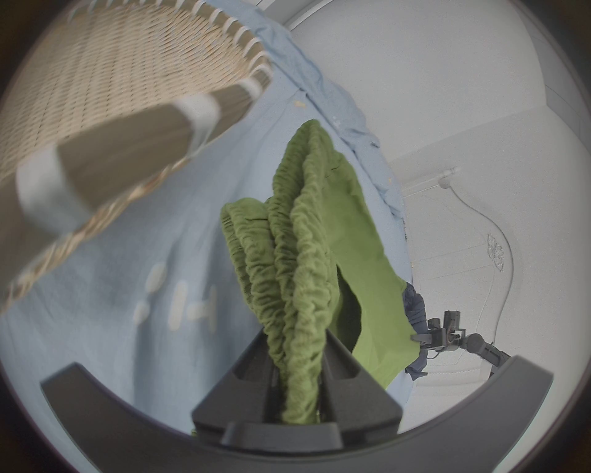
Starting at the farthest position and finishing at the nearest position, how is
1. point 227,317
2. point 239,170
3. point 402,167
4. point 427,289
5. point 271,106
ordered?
point 402,167
point 427,289
point 271,106
point 239,170
point 227,317

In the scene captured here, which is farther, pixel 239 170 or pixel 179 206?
pixel 239 170

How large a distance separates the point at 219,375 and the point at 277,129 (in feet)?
0.876

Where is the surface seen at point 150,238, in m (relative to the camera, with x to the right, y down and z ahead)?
(-0.081, 0.001, 0.070)

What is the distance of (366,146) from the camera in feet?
1.631

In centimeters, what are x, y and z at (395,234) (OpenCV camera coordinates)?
(45.5, -1.3, 66.0)

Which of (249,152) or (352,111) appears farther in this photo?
(352,111)

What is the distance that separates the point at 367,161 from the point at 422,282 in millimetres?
788

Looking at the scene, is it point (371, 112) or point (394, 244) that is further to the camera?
point (371, 112)

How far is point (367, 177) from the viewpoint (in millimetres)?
536

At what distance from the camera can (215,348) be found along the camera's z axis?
0.080 meters

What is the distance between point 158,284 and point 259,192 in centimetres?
10.9

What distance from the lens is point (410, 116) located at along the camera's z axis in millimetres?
1017

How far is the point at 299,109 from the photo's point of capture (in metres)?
0.279

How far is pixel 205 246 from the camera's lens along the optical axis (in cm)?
9.5

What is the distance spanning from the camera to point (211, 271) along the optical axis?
9.4 cm

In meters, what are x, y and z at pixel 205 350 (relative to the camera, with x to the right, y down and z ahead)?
(-0.055, 0.069, 0.076)

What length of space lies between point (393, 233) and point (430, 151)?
1.294m

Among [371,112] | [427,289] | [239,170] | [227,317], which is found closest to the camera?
[227,317]

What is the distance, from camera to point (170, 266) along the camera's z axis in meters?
0.075

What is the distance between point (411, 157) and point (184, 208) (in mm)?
1883

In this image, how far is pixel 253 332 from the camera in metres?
0.103

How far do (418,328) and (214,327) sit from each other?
60.5cm
